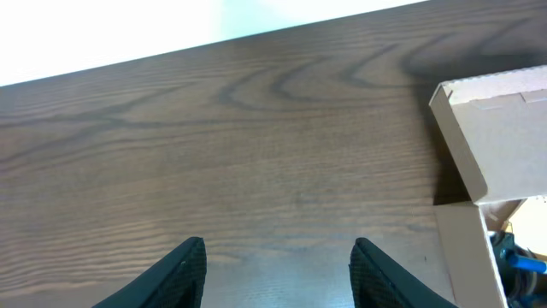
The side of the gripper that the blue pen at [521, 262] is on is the right.
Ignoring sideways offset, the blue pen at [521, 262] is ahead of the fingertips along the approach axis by 18cm.
